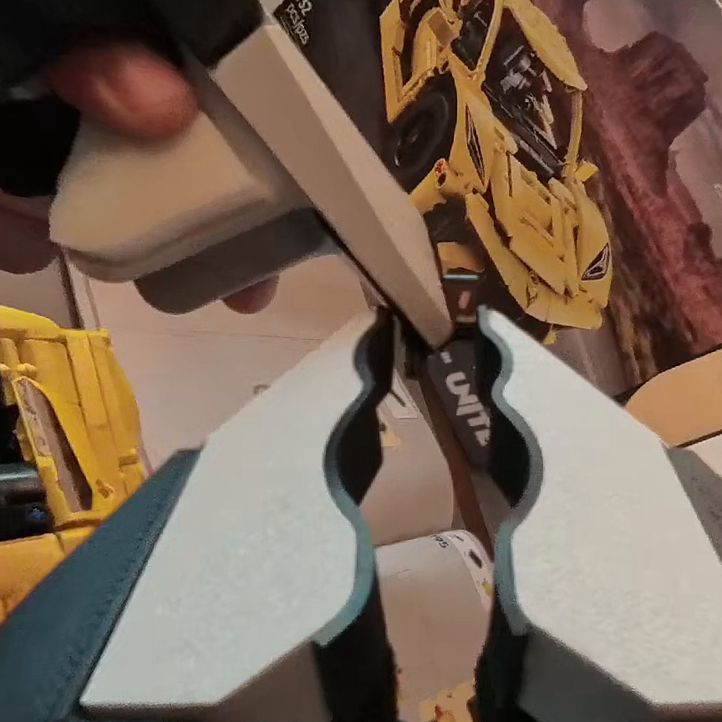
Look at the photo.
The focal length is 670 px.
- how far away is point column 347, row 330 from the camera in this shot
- Its depth is about 0.124 metres.
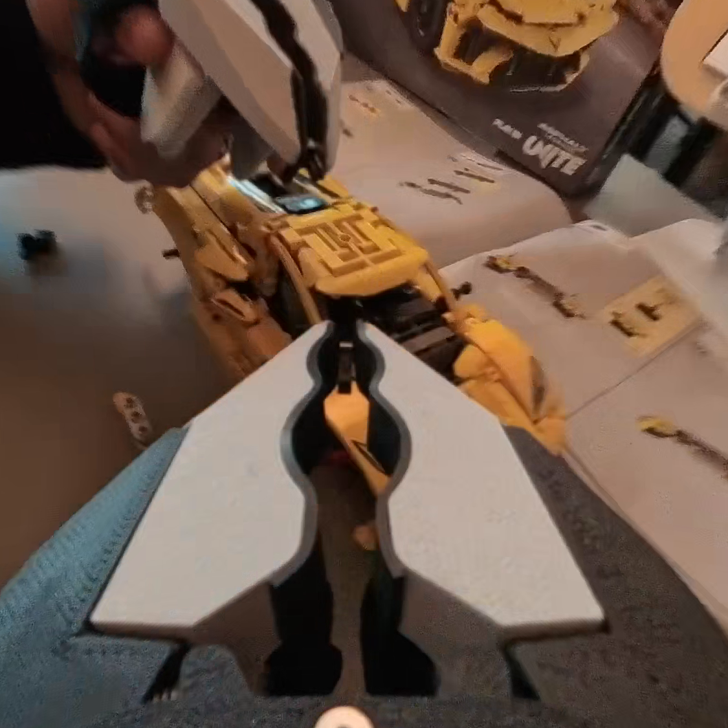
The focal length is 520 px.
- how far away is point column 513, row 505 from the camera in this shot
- Its depth is about 0.079 metres.
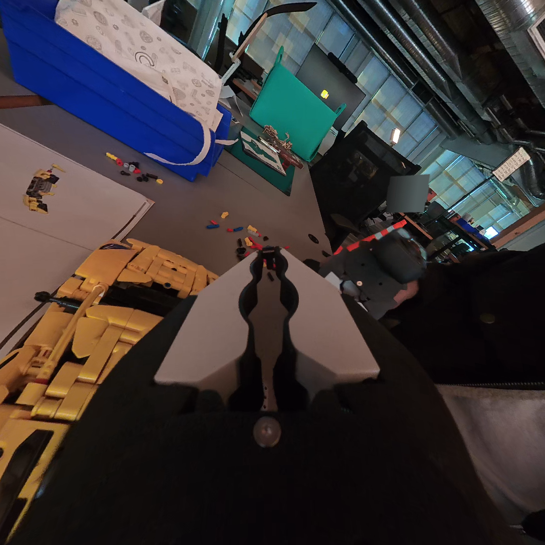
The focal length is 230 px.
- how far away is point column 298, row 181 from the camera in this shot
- Its depth is about 0.905 metres.
